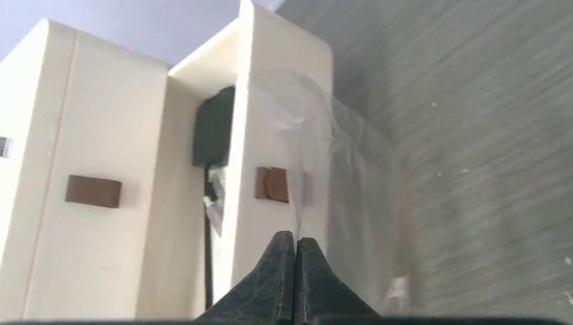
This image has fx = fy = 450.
Of point (190, 216) and point (59, 58), the one farther from the camera is point (190, 216).
Out of point (506, 307) and point (433, 269), closest to the camera is point (506, 307).
The z-distance from the camera to point (227, 222) is twenty-seven centimetres.
Going straight from point (506, 307) to point (518, 279) covers two centimetres.
From where the picture was taken, point (7, 262) is about thirty centimetres away.
Point (518, 279) is at a depth of twenty-six centimetres.
